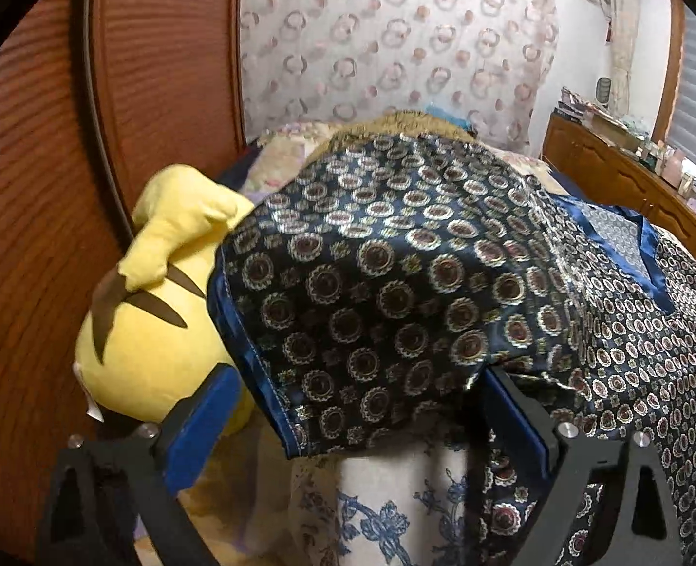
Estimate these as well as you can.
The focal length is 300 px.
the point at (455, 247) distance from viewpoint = 4.0 in
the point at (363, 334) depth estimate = 4.1 in
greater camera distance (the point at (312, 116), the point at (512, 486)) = the point at (312, 116)
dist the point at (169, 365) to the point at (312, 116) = 76.6 in
